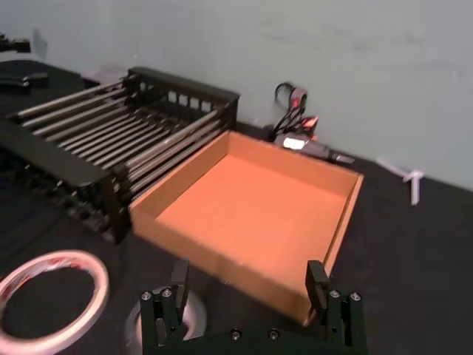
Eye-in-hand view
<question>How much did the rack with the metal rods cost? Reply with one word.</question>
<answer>Unknown</answer>
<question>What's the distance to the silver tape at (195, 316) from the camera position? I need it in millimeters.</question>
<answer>239 millimetres</answer>
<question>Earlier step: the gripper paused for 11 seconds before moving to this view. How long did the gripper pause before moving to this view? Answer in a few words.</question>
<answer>11 seconds</answer>
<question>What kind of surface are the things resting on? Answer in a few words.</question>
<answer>A black tabletop</answer>
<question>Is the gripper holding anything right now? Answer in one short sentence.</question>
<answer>No, its fingers are open with nothing held between them.</answer>
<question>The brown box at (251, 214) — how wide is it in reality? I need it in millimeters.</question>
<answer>200 millimetres</answer>
